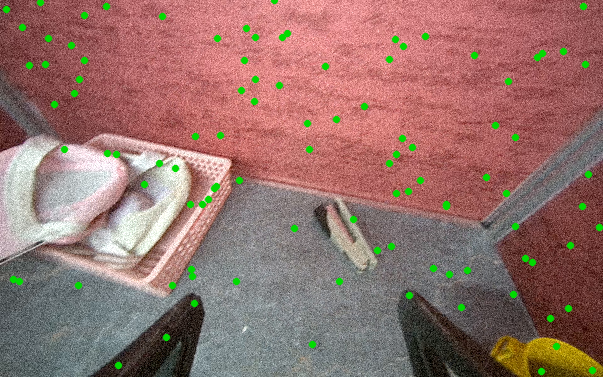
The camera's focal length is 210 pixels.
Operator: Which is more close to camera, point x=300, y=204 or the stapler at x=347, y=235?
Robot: The stapler at x=347, y=235
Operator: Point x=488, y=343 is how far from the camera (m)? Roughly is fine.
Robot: About 0.32 m
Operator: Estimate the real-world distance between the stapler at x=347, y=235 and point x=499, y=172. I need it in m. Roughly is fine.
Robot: About 0.32 m
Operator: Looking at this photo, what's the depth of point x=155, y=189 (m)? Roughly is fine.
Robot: About 0.44 m
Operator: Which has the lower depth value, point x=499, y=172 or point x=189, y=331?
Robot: Point x=189, y=331
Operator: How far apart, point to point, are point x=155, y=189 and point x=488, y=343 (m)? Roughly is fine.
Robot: About 0.64 m
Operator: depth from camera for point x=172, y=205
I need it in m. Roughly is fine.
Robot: About 0.38 m
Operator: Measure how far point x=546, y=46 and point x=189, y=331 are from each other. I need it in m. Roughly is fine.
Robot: About 0.48 m
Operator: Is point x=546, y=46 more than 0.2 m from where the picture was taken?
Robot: Yep
